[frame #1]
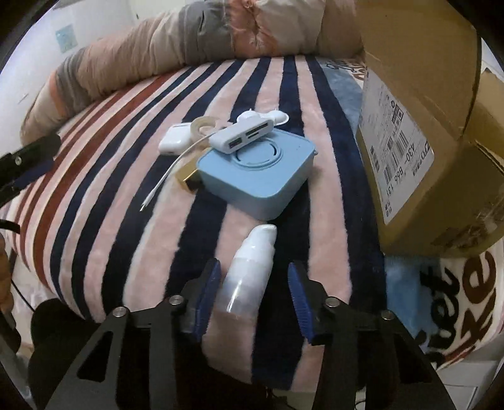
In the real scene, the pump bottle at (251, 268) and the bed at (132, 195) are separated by 149 mm, point to point.
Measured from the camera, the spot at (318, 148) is 186 mm away.
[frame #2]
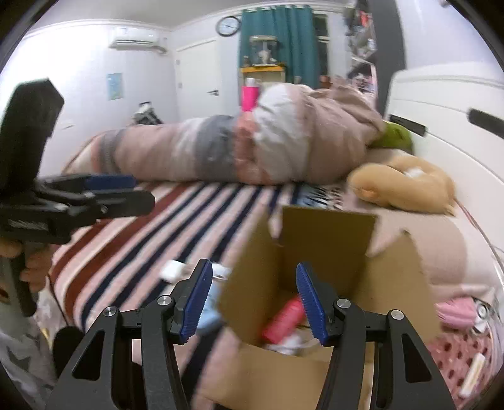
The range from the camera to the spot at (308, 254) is 265 mm.
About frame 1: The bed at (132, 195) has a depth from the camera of 176 mm.
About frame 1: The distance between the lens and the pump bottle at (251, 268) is 113 mm.
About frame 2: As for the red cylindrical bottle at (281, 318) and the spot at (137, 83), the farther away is the spot at (137, 83).
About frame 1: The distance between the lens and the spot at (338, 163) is 173 mm.
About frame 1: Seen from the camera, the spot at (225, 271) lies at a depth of 126 mm.
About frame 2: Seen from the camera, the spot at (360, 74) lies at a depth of 1415 mm.
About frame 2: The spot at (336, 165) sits 574 mm from the camera.
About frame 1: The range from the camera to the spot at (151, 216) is 159 mm.
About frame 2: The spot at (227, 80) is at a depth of 2545 mm.
